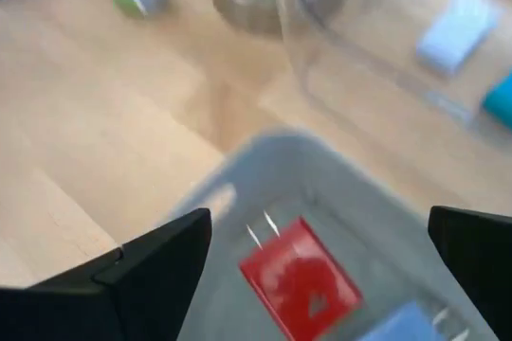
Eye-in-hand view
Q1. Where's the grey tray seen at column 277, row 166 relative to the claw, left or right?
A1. left

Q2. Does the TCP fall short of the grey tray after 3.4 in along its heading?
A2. no

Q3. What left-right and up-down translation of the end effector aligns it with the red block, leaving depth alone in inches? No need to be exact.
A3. 0 in left; 2 in down

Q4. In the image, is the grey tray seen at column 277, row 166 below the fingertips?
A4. no

